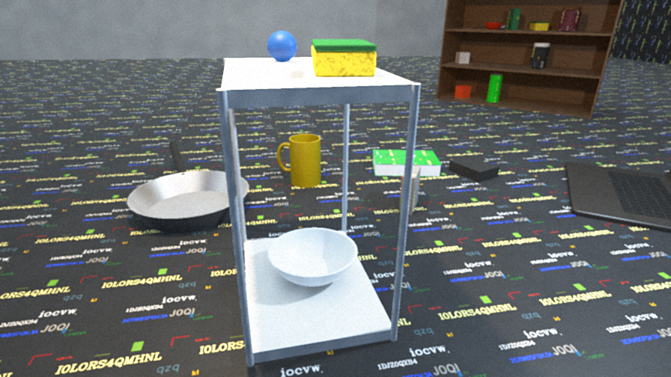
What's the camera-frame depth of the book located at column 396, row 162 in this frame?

1031 mm

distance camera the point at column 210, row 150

1210 mm

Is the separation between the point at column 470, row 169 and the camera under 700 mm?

no

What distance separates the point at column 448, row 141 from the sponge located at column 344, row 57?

994 mm

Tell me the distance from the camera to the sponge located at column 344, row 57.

407 mm

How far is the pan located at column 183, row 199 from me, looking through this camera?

884 mm

